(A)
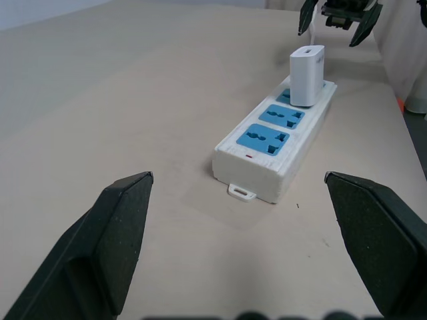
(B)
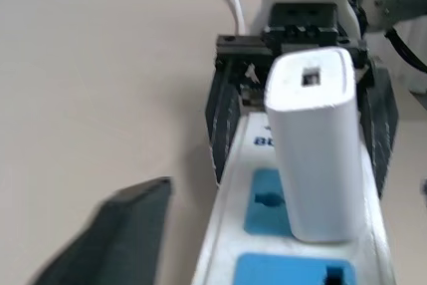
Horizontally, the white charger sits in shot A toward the right.
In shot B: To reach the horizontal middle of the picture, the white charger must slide left.
